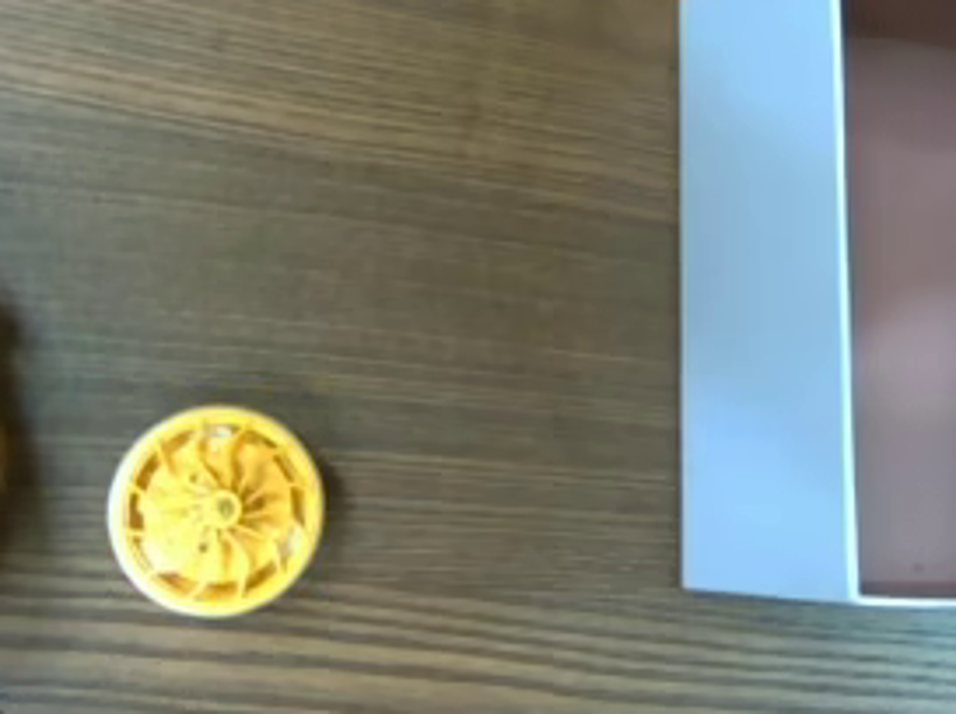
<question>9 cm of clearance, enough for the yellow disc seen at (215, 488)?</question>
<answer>yep</answer>
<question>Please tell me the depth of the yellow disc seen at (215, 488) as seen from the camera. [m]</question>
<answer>0.275</answer>
